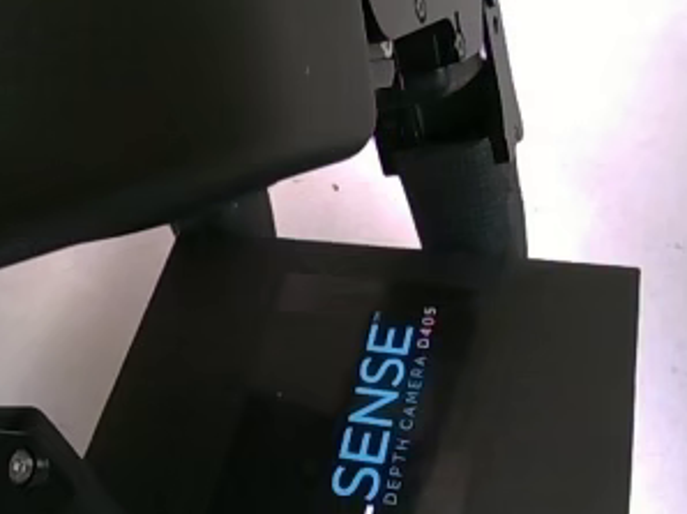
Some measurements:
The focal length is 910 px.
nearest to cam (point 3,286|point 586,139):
point 3,286
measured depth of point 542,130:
12.8 inches
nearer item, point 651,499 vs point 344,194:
point 651,499
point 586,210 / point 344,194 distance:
3.1 inches
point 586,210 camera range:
12.0 inches
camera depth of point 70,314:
10.4 inches
